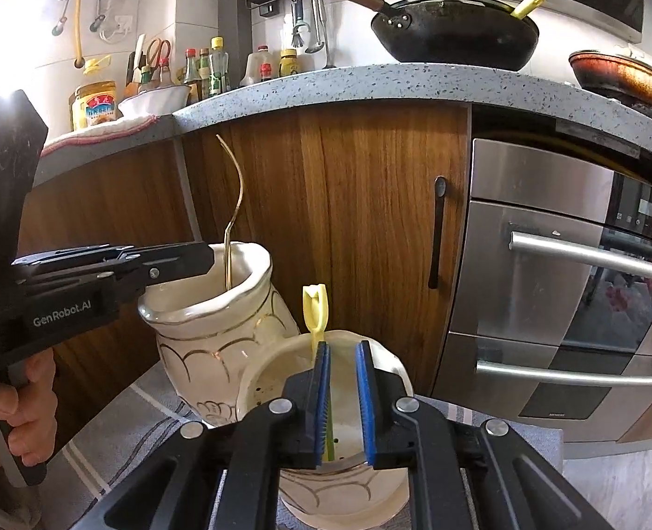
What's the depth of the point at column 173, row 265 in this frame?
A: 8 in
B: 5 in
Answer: B
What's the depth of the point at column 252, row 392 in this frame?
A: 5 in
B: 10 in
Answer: A
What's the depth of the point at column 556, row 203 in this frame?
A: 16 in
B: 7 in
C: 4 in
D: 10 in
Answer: D
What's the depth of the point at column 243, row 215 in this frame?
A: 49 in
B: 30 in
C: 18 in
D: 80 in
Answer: C
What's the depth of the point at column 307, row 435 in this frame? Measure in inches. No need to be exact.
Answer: 3 in.
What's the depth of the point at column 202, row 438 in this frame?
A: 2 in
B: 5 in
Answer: A
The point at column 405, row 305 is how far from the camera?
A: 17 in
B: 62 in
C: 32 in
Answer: A
